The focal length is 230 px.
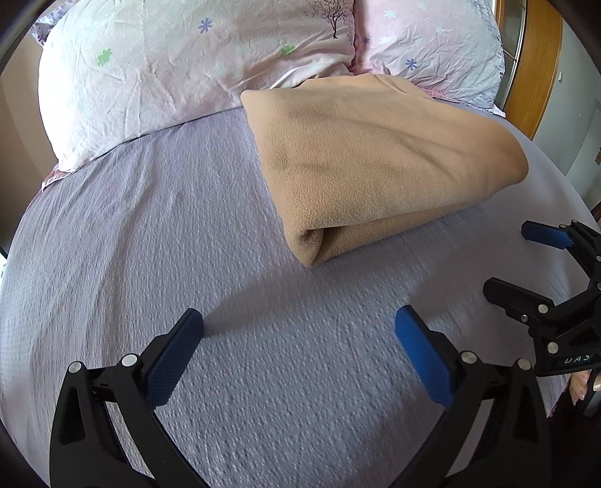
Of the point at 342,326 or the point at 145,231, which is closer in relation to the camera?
the point at 342,326

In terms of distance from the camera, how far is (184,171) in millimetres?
194

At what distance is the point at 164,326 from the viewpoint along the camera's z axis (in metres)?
0.114

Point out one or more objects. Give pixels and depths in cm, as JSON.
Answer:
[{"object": "lavender bed sheet", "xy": [150, 244], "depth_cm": 14.7}, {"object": "tan fleece garment", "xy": [376, 158], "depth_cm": 12.6}]

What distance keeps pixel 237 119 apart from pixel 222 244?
184 mm

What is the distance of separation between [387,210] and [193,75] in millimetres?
273

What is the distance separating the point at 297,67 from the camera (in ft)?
0.844

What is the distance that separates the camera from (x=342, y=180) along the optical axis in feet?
0.381

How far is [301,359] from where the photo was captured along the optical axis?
0.106m

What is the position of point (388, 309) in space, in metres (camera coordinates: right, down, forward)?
(0.051, 0.037, 0.120)

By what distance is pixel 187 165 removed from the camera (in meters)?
0.199

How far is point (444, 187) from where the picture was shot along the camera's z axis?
11.5 cm

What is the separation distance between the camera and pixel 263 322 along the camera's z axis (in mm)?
118

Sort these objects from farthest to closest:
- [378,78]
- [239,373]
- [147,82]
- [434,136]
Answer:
[378,78] > [147,82] > [434,136] > [239,373]

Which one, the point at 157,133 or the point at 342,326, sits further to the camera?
the point at 157,133

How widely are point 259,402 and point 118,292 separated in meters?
0.118

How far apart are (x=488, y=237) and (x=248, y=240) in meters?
0.193

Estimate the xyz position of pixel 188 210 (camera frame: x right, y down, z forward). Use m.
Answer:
(-0.084, -0.025, 0.164)
